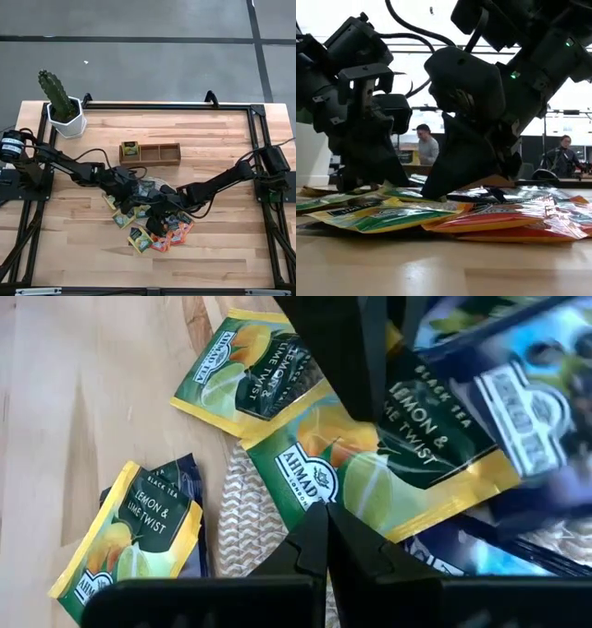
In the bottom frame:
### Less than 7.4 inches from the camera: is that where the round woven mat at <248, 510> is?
Yes.

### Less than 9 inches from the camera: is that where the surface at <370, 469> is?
Yes.

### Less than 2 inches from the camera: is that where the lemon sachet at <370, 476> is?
No.

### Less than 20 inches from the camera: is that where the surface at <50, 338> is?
Yes.

